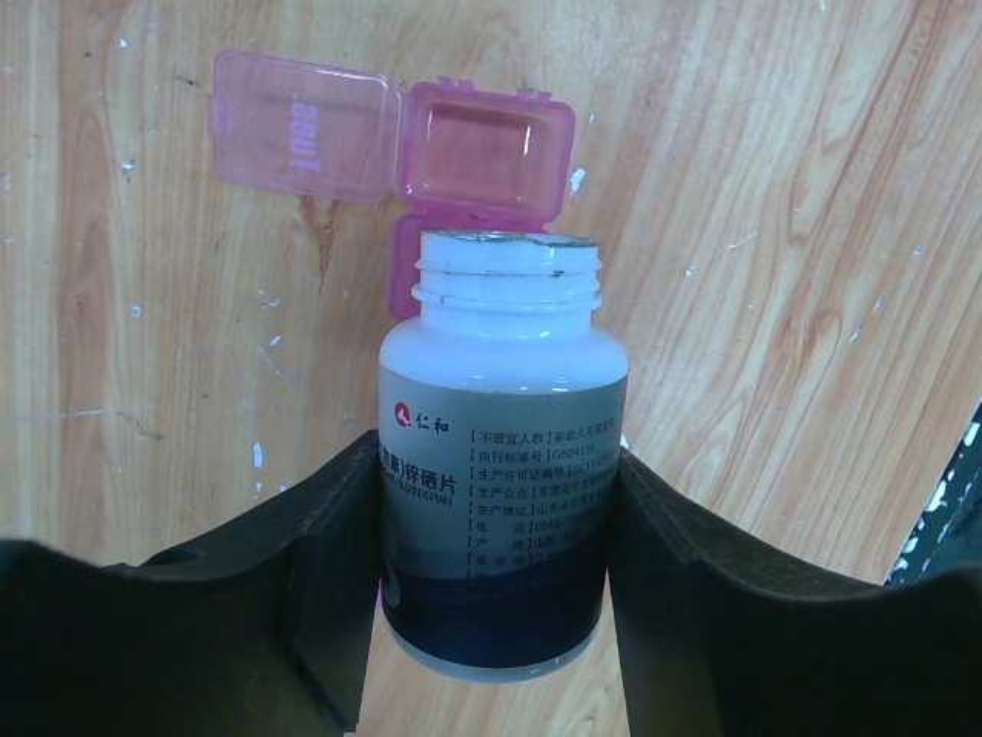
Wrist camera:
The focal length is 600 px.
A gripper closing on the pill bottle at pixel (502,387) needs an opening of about 4.5 centimetres.
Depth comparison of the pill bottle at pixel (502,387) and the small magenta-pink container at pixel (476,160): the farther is the small magenta-pink container.
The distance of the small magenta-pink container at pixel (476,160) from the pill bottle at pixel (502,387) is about 8.0 centimetres.
